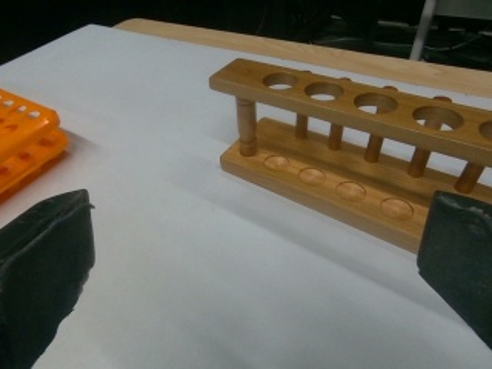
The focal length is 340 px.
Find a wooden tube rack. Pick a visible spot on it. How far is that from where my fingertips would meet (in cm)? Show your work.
Where the fingertips would meet: pixel (247, 203), depth ≈ 11.2 cm
Wooden tube rack: pixel (366, 188), depth ≈ 23.2 cm
Ahead = object depth - fingertip depth = 23.2 - 11.2 = 12.0 cm
Right of the fingertips ≈ 9.3 cm
Down from the fingertips ≈ -0.3 cm
Total distance = √(ahead² + right² + down²) = √(12.0² + 9.3² + (-0.3)²) = 15.2 cm
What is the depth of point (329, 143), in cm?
26.3
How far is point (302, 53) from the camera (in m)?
0.475
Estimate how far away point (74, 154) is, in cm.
32.8
